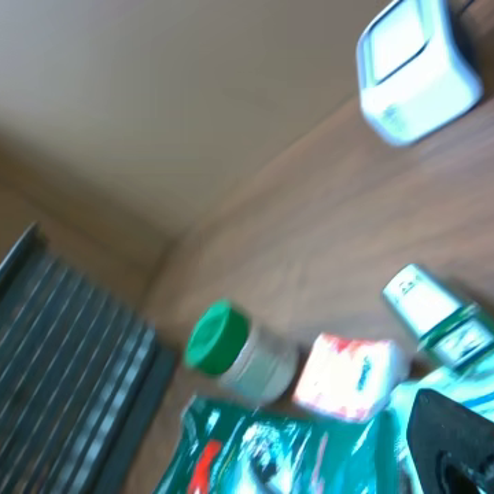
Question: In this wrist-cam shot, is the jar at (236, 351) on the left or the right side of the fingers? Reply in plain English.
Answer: Right, as far as I can tell.

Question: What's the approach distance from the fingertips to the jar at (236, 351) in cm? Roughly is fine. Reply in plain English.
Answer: I'd say 23 cm.

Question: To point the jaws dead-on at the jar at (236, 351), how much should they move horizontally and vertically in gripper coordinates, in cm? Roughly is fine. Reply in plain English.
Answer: Move the gripper 3 cm to the right and 16 cm down.

